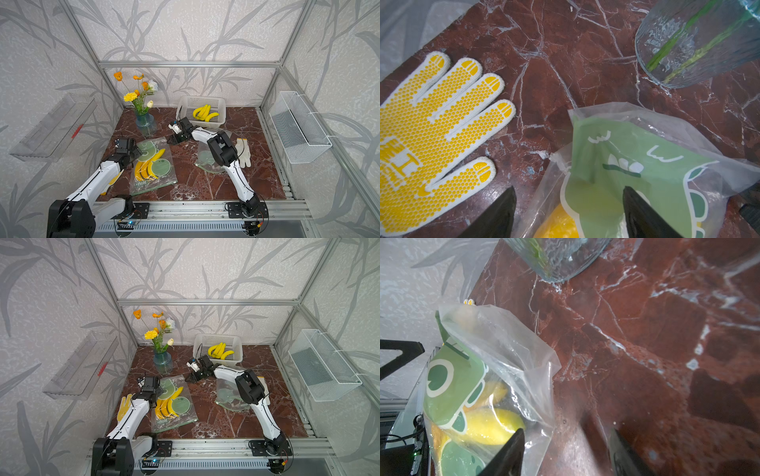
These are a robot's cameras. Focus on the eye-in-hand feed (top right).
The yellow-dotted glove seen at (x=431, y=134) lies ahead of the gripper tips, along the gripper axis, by 6.5 cm.
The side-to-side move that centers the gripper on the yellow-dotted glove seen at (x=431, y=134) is 15.6 cm left.
